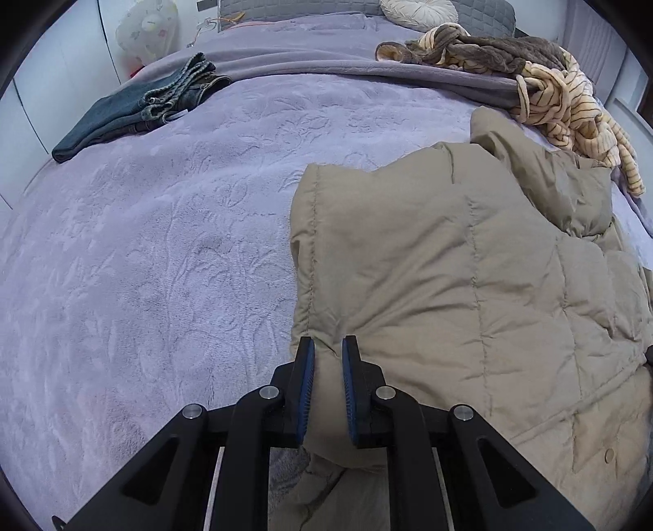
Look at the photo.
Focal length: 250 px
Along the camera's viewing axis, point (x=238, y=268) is 15.2 cm out.
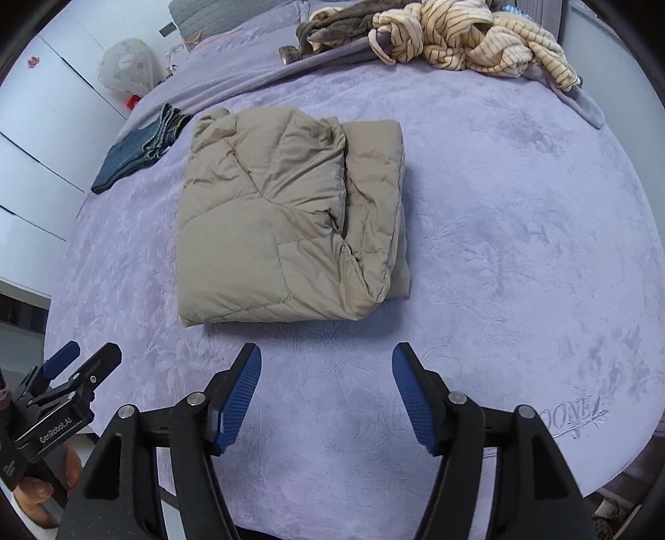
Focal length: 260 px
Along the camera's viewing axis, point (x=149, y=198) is 45.9 cm out.
